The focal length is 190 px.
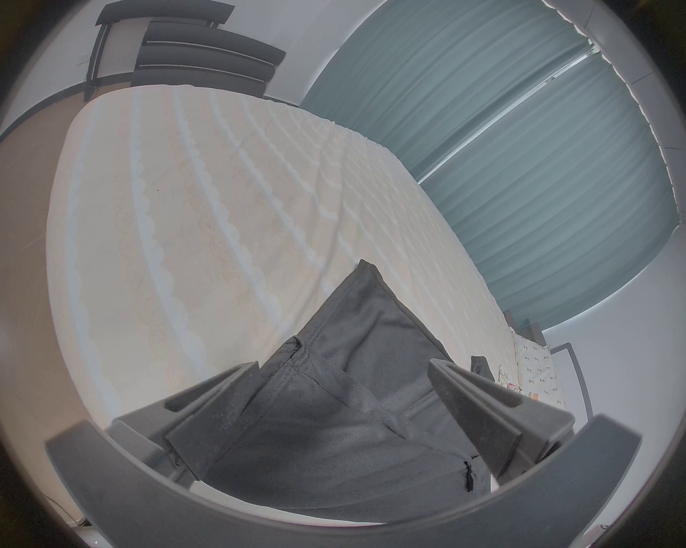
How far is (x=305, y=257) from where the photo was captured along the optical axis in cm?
21.8

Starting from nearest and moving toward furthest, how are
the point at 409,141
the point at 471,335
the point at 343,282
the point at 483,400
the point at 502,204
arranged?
1. the point at 483,400
2. the point at 343,282
3. the point at 471,335
4. the point at 502,204
5. the point at 409,141

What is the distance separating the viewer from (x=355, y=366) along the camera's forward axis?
0.18 meters

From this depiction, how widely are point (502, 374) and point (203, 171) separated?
100.2 cm

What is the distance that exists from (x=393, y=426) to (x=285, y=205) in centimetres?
30.6

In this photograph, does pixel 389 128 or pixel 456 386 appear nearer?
pixel 456 386

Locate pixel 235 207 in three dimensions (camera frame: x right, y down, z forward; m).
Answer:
(-0.122, -0.077, 0.187)

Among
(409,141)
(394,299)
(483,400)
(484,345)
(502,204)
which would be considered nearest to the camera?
(483,400)

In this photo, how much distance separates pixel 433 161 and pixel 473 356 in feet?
4.75

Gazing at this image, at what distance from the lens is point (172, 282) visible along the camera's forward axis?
0.12 metres

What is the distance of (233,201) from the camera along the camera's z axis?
18.8 centimetres

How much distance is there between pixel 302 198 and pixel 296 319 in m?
0.18

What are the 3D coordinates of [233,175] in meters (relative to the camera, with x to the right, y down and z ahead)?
(-0.143, -0.130, 0.205)

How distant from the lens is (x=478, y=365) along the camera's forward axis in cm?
38.4

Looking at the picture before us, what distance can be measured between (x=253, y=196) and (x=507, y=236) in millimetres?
1717

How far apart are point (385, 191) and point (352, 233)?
32.2cm

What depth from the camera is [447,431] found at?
216 mm

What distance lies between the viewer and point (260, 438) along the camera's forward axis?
3.80 inches

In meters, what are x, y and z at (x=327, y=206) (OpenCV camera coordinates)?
(-0.025, -0.112, 0.296)

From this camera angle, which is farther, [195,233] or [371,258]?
[371,258]

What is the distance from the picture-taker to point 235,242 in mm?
169

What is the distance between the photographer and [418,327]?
0.946ft

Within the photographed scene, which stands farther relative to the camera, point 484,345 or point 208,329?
point 484,345
